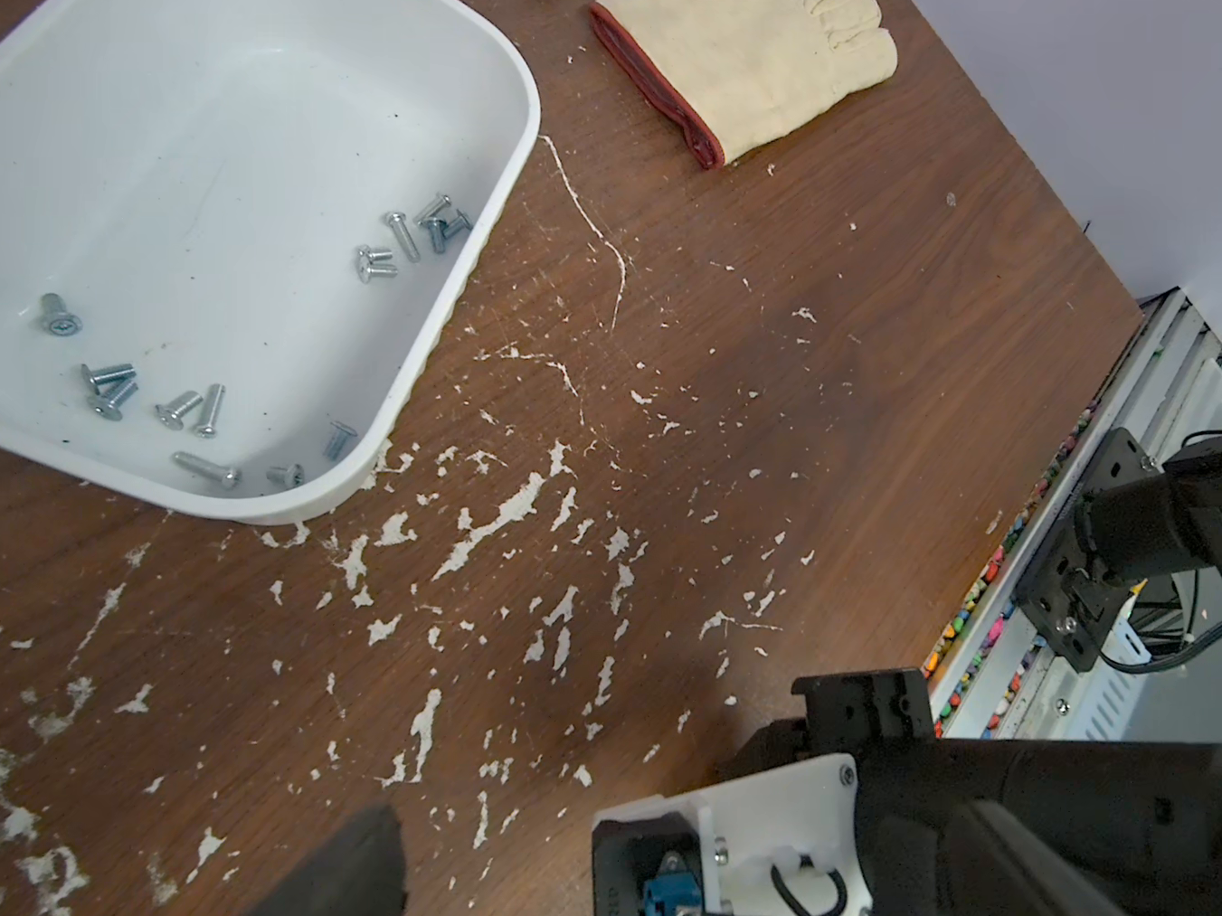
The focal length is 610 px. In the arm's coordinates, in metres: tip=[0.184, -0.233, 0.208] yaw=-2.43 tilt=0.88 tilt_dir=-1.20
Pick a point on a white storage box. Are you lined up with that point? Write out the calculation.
White storage box: at (164, 161)
Spot straight below the gripper: (500, 764)
Error right in the picture ≈ -0.172 m
Error up in the picture ≈ 0.239 m
Picture right, in the arm's axes = (cos(yaw), sin(yaw)) = (cos(-2.43), sin(-2.43)) = (-0.757, -0.653)
Picture up, in the arm's axes = (-sin(yaw), cos(yaw)) = (0.653, -0.757)
Move = error right × picture right + error up × picture up = -0.172 × (-0.757, -0.653) + 0.239 × (0.653, -0.757) = (0.286, -0.069) m
Target = tip + move = (0.184, -0.233) + (0.286, -0.069) = (0.470, -0.302) m
Length of the move = √(0.286² + (-0.069)²) = 0.294 m
Lined up (within 0.02 m)? 0.294 ≥ 0.02, so no
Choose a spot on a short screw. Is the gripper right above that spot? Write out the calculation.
Short screw: at (175, 410)
Spot straight below the gripper: (500, 764)
Error right in the picture ≈ -0.143 m
Error up in the picture ≈ 0.128 m
Picture right, in the arm's axes = (cos(yaw), sin(yaw)) = (cos(-2.43), sin(-2.43)) = (-0.757, -0.653)
Picture up, in the arm's axes = (-sin(yaw), cos(yaw)) = (0.653, -0.757)
Move = error right × picture right + error up × picture up = -0.143 × (-0.757, -0.653) + 0.128 × (0.653, -0.757) = (0.192, -0.004) m
Target = tip + move = (0.184, -0.233) + (0.192, -0.004) = (0.376, -0.237) m
Length of the move = √(0.192² + (-0.004)²) = 0.192 m
Lined up (within 0.02 m)? 0.192 ≥ 0.02, so no
